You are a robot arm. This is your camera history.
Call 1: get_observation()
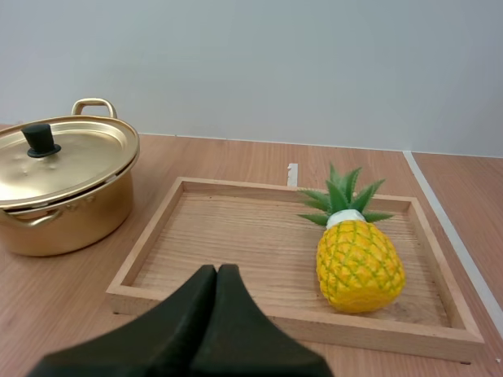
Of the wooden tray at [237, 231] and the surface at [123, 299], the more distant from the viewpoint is the wooden tray at [237, 231].
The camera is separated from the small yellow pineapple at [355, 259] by twenty-one centimetres.
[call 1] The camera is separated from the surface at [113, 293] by twenty-three centimetres.
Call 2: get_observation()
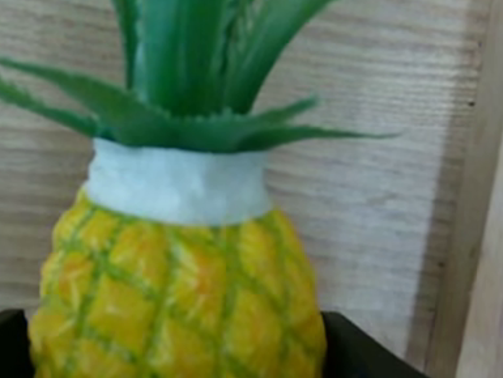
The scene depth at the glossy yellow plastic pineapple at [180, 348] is seven centimetres.
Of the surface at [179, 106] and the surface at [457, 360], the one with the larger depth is the surface at [457, 360].
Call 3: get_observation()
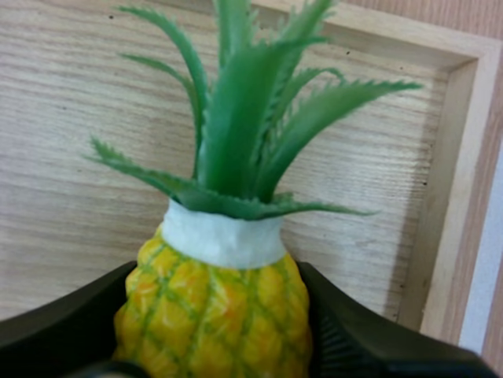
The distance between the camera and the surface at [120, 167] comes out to twelve centimetres.
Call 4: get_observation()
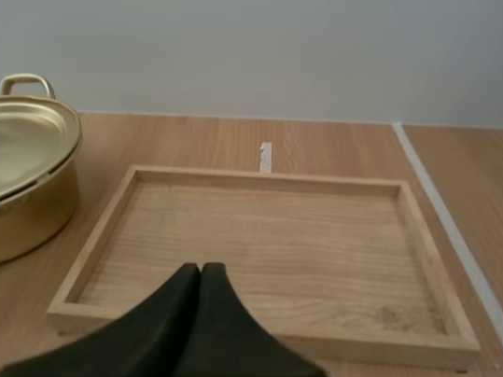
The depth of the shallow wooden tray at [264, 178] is thirty-four centimetres.
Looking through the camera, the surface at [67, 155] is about twenty-seven centimetres away.
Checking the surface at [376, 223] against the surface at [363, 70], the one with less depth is the surface at [376, 223].
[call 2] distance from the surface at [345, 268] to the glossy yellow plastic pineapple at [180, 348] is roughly seven centimetres
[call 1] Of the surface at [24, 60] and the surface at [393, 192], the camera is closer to the surface at [393, 192].
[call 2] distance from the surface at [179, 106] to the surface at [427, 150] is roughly eight centimetres
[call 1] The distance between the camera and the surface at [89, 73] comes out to forty-six centimetres.
